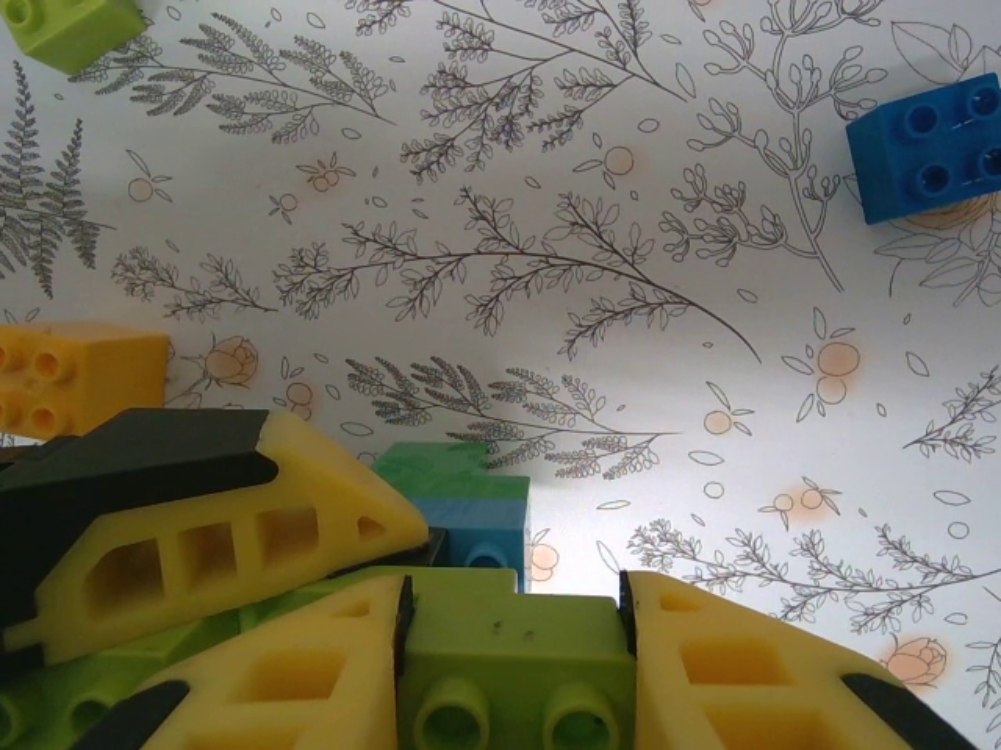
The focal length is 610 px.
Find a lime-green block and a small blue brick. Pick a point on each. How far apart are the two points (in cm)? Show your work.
Lime-green block: at (60, 32), depth ≈ 18.3 cm
Small blue brick: at (926, 149), depth ≈ 16.6 cm
Difference across the image ≈ 25.4 cm
Depth difference = 18.3 - 16.6 = 1.7 cm
Total distance = √(difference across the image² + depth difference²) = √(25.4² + 1.7²) = 25.5 cm
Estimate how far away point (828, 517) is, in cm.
20.0
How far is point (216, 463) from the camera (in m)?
0.09
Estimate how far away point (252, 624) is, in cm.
10.3
